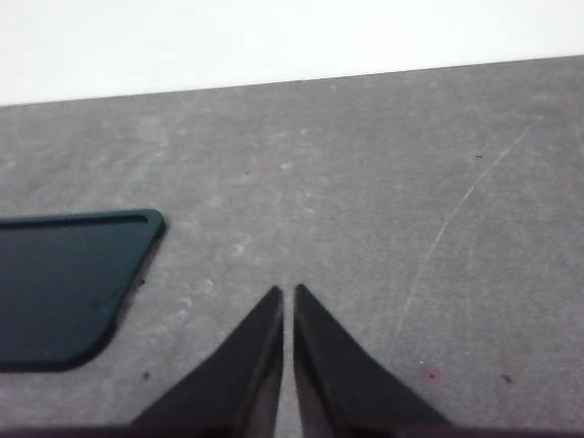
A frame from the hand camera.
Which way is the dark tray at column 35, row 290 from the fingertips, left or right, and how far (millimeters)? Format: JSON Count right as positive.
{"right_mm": -182}
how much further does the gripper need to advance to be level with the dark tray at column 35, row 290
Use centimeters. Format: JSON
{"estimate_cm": 18.5}
